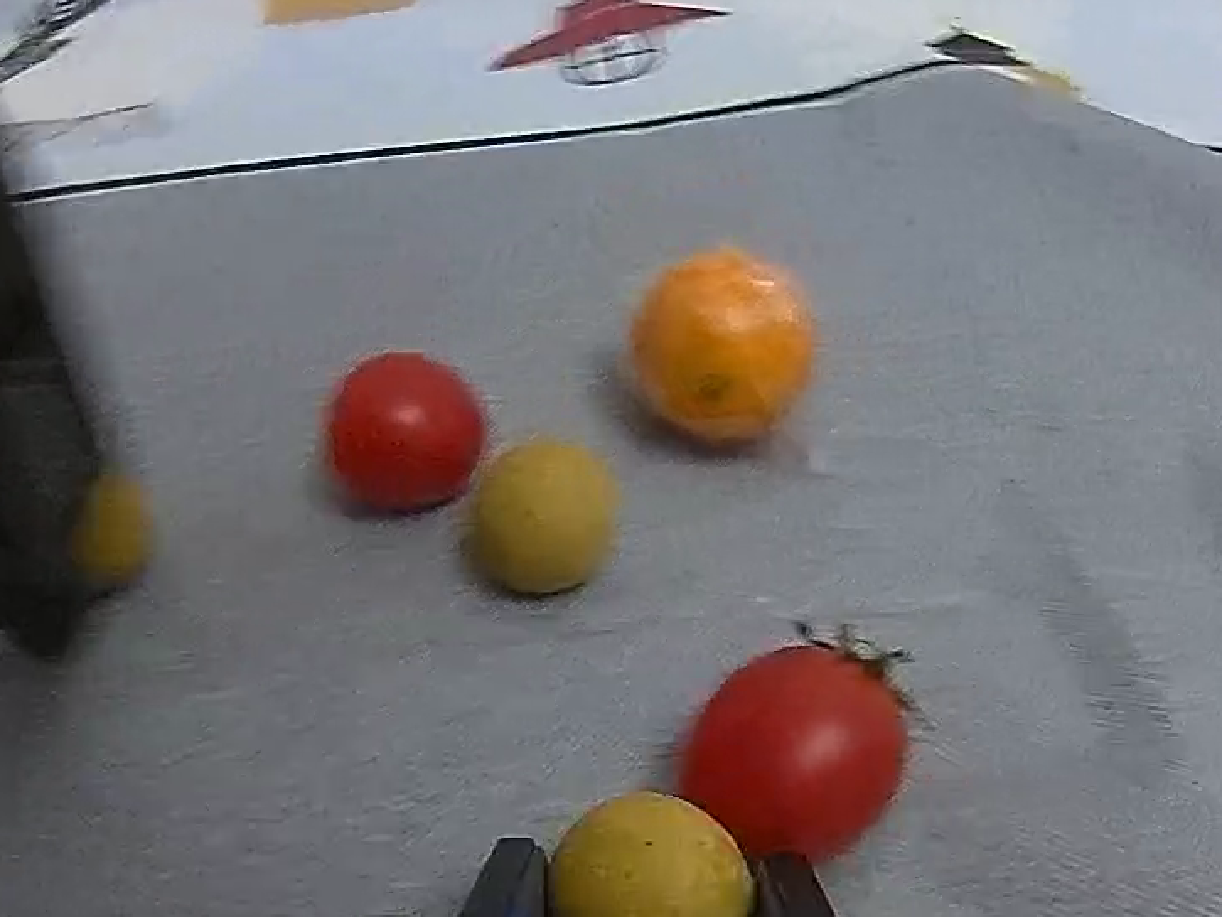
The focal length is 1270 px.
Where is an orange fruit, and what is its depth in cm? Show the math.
Position in the image: (727, 329)
Edge pixels: (681, 430), (765, 261)
Size in pixels = √((765 − 681)² + (430 − 261)²) = 189 px
Real size ≈ 3.7 cm
Depth = focal length × real size / size in pixels = 1270 × 3.7 / 189 = 24.9 cm
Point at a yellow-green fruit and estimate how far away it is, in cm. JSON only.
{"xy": [651, 884], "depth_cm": 13.0}
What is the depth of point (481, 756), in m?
0.19
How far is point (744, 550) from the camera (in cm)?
22.1
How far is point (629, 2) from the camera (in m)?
0.42
